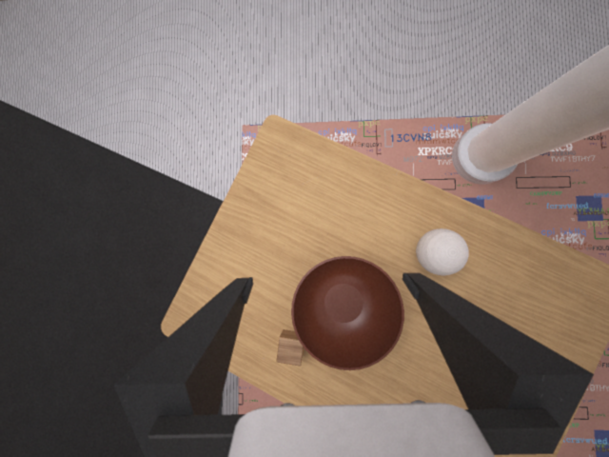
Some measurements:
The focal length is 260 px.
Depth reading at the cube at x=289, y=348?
approx. 37.1 centimeters
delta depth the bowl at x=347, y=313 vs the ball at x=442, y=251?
approx. 6.2 centimeters
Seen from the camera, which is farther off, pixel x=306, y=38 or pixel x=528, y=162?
pixel x=306, y=38
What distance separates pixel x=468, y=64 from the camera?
approx. 122.5 centimeters
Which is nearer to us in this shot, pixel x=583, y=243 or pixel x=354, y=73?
pixel x=583, y=243
